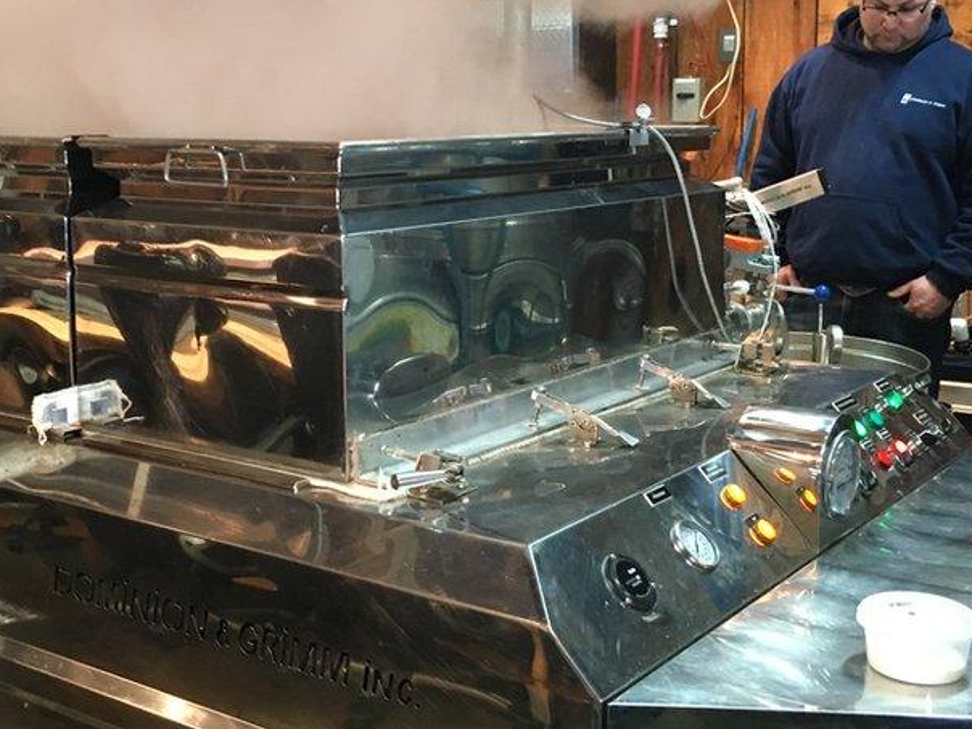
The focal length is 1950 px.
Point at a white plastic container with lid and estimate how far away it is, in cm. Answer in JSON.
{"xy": [918, 636], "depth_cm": 200.0}
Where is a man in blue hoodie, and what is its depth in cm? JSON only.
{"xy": [897, 156], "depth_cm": 372.2}
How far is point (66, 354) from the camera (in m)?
2.506
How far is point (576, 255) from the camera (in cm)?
257.8
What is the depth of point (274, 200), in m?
2.287
